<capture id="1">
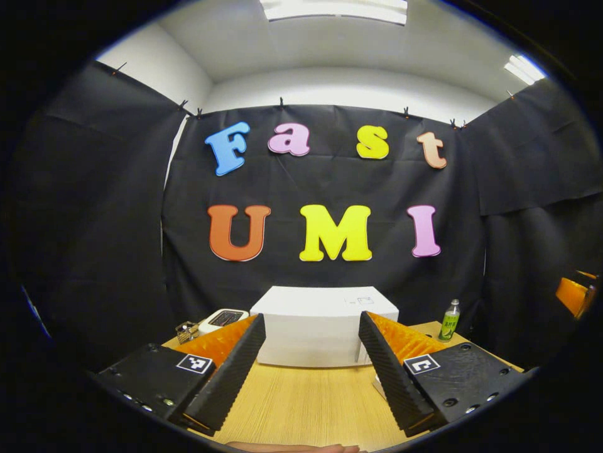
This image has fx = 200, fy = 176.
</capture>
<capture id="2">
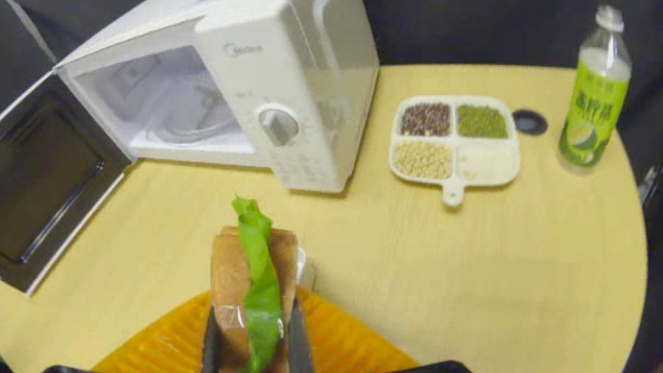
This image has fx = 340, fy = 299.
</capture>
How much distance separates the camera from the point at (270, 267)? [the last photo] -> 11.8 cm
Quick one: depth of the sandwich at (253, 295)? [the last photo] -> 11.1 cm
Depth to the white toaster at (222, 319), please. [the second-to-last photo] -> 53.2 cm
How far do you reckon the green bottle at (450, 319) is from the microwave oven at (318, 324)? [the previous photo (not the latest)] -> 47.5 cm
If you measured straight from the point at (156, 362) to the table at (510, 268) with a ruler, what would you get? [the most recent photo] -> 30.5 cm
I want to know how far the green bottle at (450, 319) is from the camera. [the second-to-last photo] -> 47.6 cm
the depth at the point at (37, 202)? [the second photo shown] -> 37.8 cm
